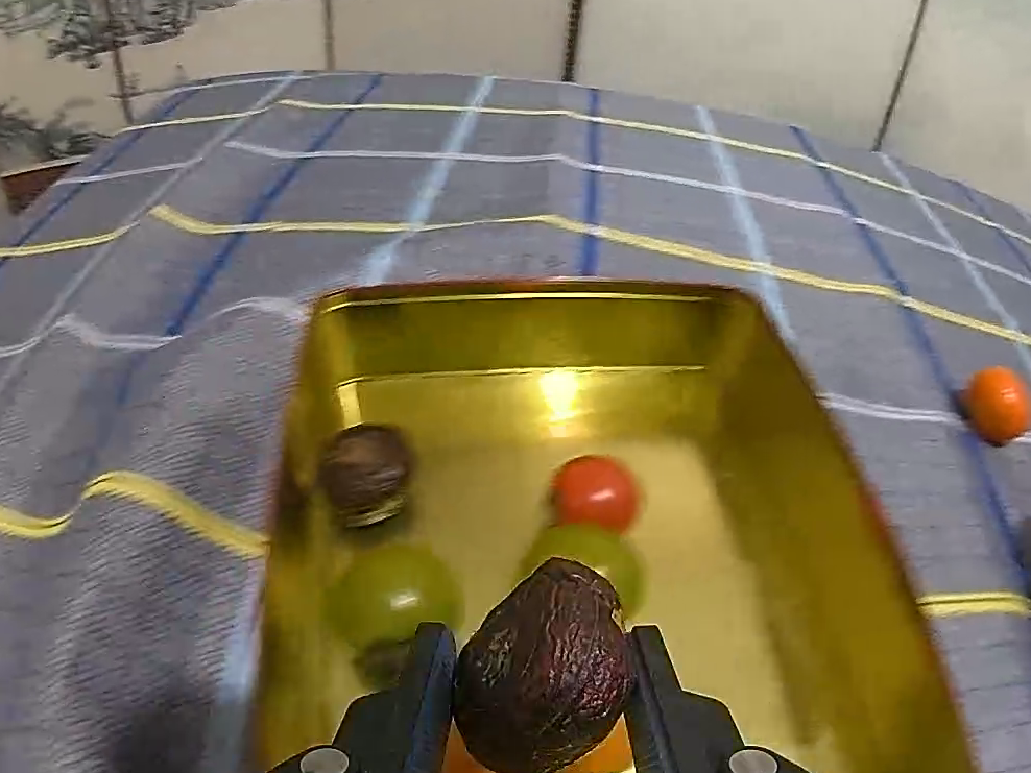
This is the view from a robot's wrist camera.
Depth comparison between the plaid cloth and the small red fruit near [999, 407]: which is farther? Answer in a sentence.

In terms of distance to the camera, between the plaid cloth and the small red fruit near [999, 407] the larger belongs to the small red fruit.

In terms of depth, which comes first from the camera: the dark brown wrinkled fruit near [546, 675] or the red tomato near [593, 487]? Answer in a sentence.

For the dark brown wrinkled fruit near [546, 675] versus the red tomato near [593, 487], closer to the camera is the dark brown wrinkled fruit.

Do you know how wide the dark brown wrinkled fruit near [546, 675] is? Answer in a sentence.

For the dark brown wrinkled fruit near [546, 675], the width is 3.7 centimeters.

